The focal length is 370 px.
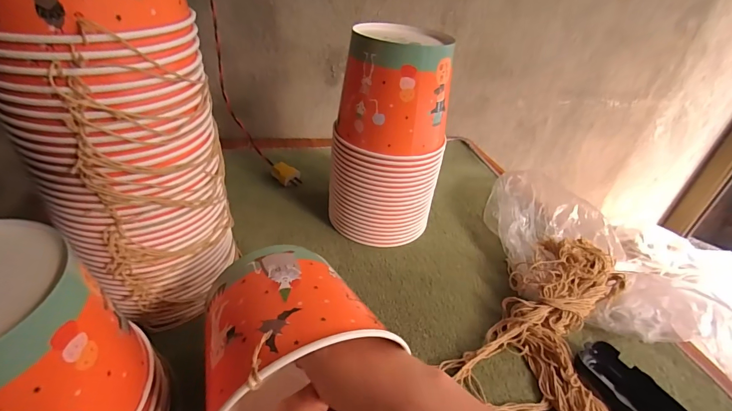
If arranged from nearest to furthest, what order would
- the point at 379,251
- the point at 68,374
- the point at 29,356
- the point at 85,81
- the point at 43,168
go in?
the point at 29,356, the point at 68,374, the point at 85,81, the point at 43,168, the point at 379,251

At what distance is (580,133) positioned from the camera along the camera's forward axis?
104.4 cm

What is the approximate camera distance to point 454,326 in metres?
0.450

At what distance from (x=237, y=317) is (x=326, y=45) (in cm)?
62.5

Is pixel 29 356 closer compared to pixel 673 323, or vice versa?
pixel 29 356

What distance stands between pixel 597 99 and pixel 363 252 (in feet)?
2.772

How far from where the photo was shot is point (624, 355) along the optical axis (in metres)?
0.441

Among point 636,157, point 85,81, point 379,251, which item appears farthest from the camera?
point 636,157

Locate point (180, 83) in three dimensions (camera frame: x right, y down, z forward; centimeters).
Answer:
(-15.8, -10.4, 31.2)

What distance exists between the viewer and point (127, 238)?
33.9 cm

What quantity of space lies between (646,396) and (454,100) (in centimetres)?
68.6

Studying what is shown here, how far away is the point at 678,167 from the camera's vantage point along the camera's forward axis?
1.243 meters

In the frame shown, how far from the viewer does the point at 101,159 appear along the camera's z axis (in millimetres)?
292

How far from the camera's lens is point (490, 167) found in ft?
2.610

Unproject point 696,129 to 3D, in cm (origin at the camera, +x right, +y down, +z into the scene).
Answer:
(104.5, -23.9, 116.3)

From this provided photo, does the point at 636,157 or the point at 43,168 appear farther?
the point at 636,157

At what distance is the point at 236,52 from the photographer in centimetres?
71.1

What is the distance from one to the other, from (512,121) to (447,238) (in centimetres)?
53.0

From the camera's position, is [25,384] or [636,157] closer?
[25,384]

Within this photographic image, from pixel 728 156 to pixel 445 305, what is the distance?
4.368 feet

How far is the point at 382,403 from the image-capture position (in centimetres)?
26.2

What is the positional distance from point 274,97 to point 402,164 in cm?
42.3

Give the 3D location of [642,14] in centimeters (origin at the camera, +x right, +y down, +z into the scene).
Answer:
(66.4, -46.0, 88.2)
